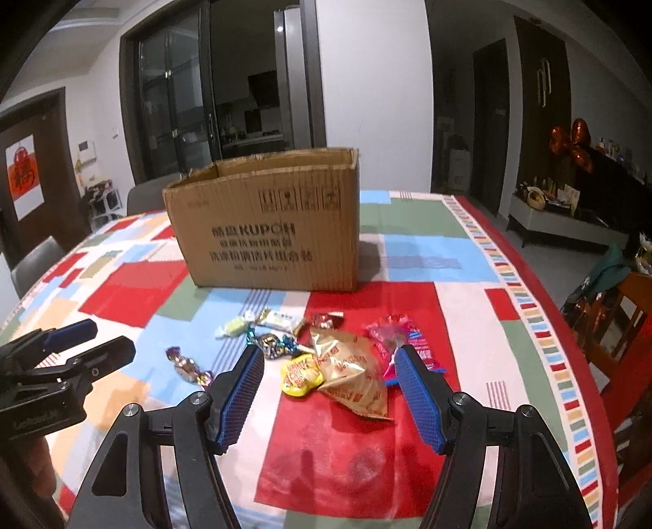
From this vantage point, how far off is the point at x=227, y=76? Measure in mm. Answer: roughly 2504 millimeters
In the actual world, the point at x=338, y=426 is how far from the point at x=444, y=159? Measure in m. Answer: roughly 3.552 meters
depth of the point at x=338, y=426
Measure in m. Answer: roughly 0.172 meters
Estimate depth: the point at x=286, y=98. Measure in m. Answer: roughly 1.294 meters
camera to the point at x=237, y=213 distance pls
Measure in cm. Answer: roughly 25.0 centimeters
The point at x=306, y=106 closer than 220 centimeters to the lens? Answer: yes
